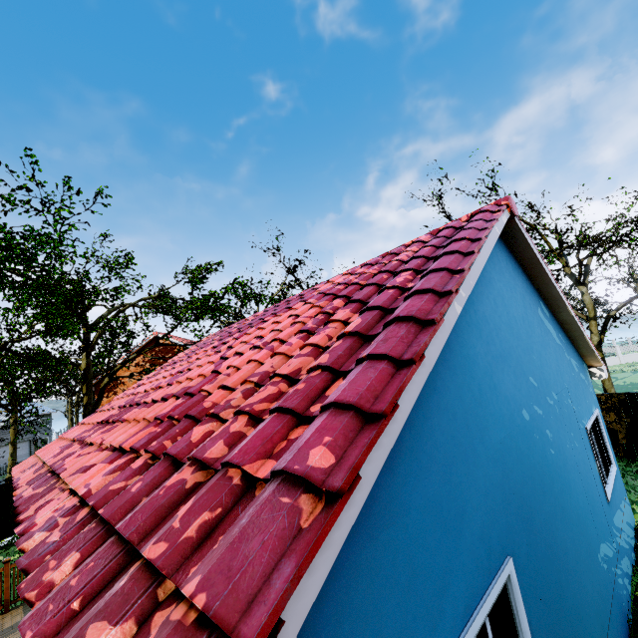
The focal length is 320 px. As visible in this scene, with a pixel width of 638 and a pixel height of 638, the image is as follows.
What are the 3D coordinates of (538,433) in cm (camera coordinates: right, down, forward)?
(299, 155, 433)

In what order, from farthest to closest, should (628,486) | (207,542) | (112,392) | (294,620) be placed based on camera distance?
(112,392)
(628,486)
(207,542)
(294,620)

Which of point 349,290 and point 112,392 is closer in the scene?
point 349,290

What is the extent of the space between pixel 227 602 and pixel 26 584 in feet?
6.00

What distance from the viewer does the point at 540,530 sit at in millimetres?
3562

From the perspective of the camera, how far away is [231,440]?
7.74 ft

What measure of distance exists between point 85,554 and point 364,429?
2036 mm

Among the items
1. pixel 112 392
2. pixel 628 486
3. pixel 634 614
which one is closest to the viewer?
pixel 634 614

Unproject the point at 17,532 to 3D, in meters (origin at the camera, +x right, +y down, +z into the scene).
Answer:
(-2.86, 2.03, 3.03)

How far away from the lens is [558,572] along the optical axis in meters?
3.62

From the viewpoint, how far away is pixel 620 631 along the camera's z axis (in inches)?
184

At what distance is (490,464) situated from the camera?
3117 mm

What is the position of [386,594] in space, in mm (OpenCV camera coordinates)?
(382, 1565, 1812)

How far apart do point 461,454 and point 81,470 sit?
429cm

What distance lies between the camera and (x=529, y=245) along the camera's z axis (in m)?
5.57

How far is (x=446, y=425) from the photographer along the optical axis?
271 cm

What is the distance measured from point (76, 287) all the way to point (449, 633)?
1803 centimetres

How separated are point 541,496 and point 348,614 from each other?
11.2 ft

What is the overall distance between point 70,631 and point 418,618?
1.83 metres

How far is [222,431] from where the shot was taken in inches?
96.7

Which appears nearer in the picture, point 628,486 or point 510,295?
point 510,295

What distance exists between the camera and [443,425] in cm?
268

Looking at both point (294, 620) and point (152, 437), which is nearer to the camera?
point (294, 620)
